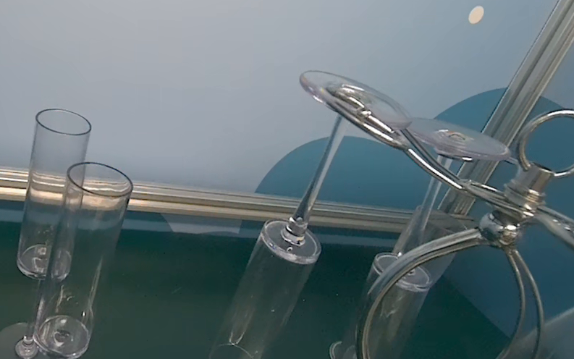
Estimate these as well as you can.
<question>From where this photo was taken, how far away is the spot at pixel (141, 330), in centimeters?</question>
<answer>I'd estimate 54.0 centimeters.</answer>
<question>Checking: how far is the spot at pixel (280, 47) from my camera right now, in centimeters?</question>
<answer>Around 68.7 centimeters.</answer>
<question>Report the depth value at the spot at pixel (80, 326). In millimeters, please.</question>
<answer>Depth: 343 millimeters.</answer>
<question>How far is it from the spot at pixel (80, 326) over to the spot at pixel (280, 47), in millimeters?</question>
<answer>Roughly 459 millimeters in a straight line.</answer>
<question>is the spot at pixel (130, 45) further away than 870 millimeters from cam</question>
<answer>Nope</answer>
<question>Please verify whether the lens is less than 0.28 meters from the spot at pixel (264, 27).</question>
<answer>Nope</answer>
